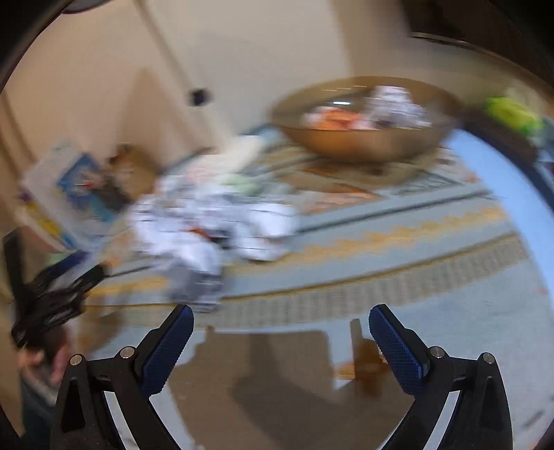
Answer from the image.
> Which sits in front relative to the camera, point (199,416) or the wide bowl near (364,138)?
Going with point (199,416).
> Depth estimate for point (213,336), please. (in inches)
6.5 inches from the camera.
> How far back from the lens is point (124,329), in inches?
Close to 8.0 inches.
